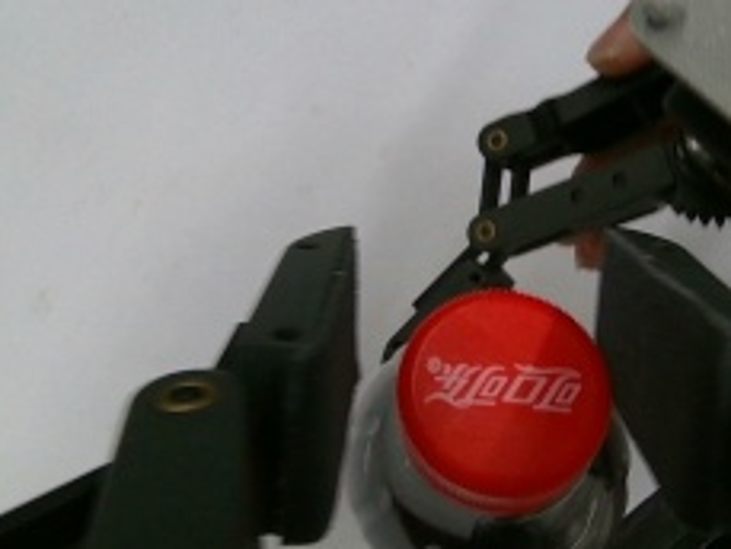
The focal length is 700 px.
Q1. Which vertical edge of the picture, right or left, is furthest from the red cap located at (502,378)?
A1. left

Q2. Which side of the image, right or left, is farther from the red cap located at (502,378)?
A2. left

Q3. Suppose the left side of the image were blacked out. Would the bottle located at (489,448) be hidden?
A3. no

